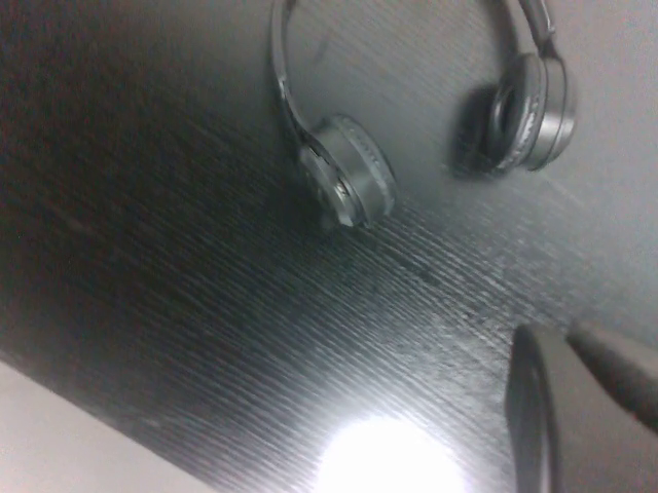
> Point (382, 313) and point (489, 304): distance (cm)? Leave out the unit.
6.4
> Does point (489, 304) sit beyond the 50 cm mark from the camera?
No
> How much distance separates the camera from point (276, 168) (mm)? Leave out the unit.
344
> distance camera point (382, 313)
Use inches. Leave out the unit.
14.0
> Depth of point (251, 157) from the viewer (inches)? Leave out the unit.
13.4
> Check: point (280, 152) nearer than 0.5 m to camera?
Yes
